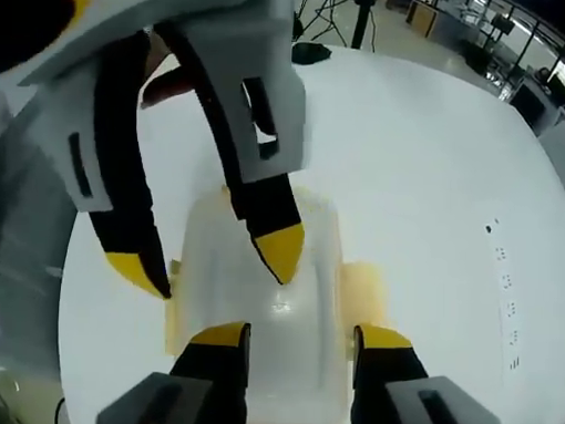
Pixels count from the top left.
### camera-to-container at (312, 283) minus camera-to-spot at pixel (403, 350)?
14 centimetres

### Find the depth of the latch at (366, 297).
20 centimetres

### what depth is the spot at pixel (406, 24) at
309 centimetres

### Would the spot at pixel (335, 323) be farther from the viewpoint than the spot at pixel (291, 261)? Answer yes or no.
yes

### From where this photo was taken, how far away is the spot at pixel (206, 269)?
22 centimetres

